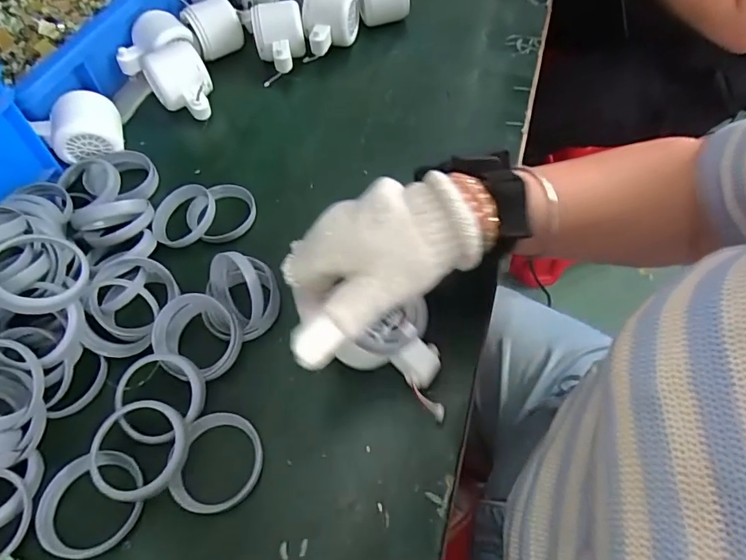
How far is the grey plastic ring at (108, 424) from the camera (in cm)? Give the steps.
Edges: (137, 401), (136, 502)
True size ≈ 6.5 cm
Size in the image = sqrt((137 - 136)^2 + (502 - 401)^2) = 101 px
Focal length ≈ 480 px
Depth = focal length * true size / size in the image = 480 * 6.5 / 101 = 30.9 cm
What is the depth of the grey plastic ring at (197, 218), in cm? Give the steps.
Edges: (186, 213), (256, 213)
True size ≈ 6.3 cm
Size in the image = 256 - 186 = 70 px
Depth = focal length * true size / size in the image = 480 * 6.3 / 70 = 43.2 cm
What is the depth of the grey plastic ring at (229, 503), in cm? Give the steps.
Edges: (215, 412), (215, 514)
True size ≈ 6.5 cm
Size in the image = 514 - 412 = 102 px
Depth = focal length * true size / size in the image = 480 * 6.5 / 102 = 30.6 cm
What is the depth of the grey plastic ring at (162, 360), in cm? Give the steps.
Edges: (114, 397), (206, 397)
True size ≈ 6.2 cm
Size in the image = 206 - 114 = 92 px
Depth = focal length * true size / size in the image = 480 * 6.2 / 92 = 32.3 cm
